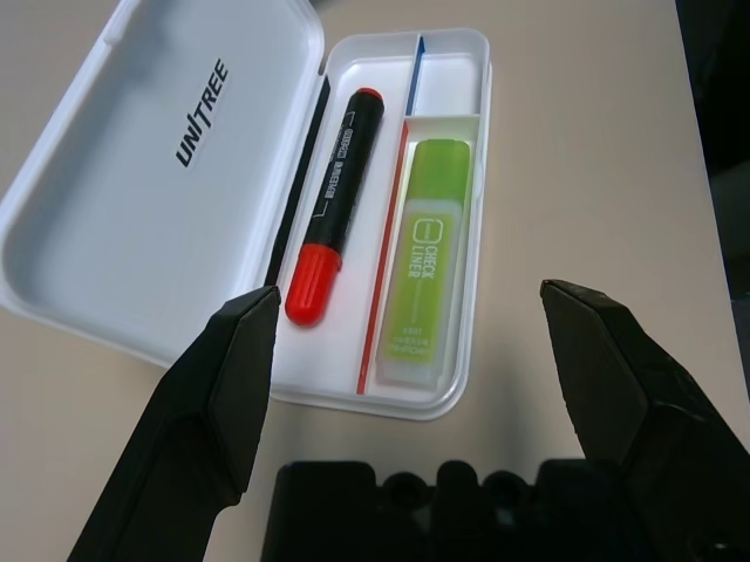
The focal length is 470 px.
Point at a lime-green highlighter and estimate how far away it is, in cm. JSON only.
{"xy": [433, 246], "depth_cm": 18.4}
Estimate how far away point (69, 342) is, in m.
0.221
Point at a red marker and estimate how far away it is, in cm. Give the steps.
Pixel: (334, 205)
Edge pixels: (317, 202), (351, 213)
Size in the image = sqrt((351 - 317)**2 + (213 - 202)**2) = 36 px
True size ~ 1.6 cm
Depth = focal length * true size / size in the image = 470 * 1.6 / 36 = 20.9 cm
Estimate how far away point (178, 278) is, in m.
0.165
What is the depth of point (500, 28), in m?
0.279
